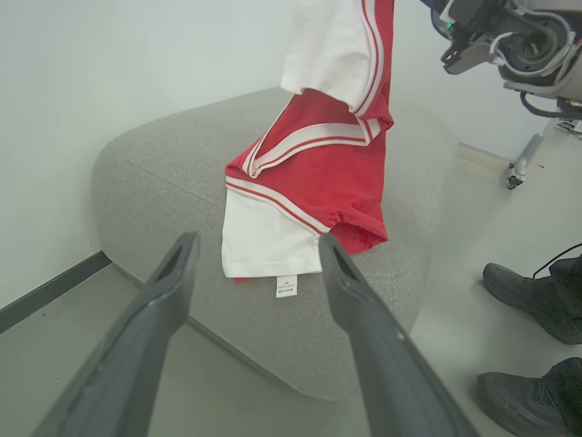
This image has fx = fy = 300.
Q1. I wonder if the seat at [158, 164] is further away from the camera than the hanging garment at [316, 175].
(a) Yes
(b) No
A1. a

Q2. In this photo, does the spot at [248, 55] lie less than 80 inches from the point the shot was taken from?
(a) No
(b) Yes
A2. b

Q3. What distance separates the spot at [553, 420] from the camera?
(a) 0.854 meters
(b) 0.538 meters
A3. b

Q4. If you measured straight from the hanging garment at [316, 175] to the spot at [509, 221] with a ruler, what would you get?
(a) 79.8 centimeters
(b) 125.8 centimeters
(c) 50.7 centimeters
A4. b

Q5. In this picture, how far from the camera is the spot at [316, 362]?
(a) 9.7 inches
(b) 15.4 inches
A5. b

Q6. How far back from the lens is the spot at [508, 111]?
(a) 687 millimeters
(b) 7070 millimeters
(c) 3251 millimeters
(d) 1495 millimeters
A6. d

